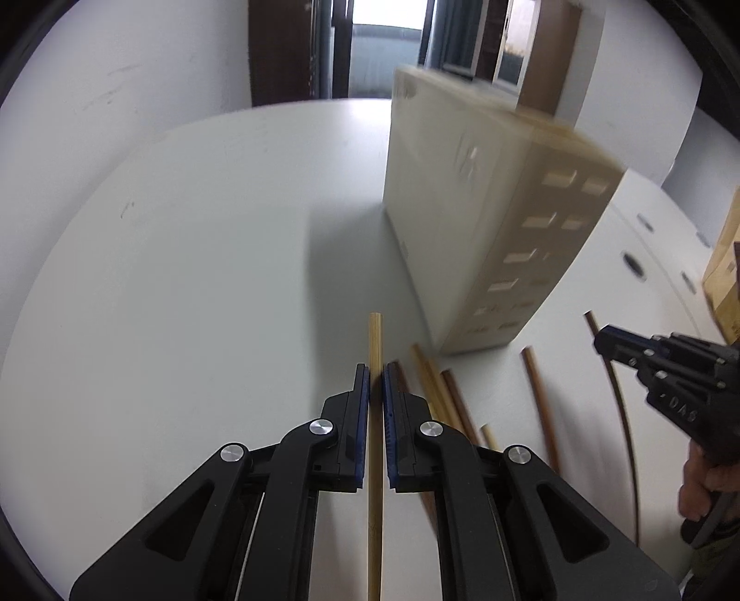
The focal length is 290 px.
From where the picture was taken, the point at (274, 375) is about 17.3 centimeters away.
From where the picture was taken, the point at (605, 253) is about 29.3 centimeters away.
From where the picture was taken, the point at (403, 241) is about 24.3 centimeters away.
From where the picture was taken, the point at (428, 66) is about 194.8 centimeters away.
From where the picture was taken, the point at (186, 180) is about 31.8 centimeters away.
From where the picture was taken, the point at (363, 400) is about 9.4 centimeters away.
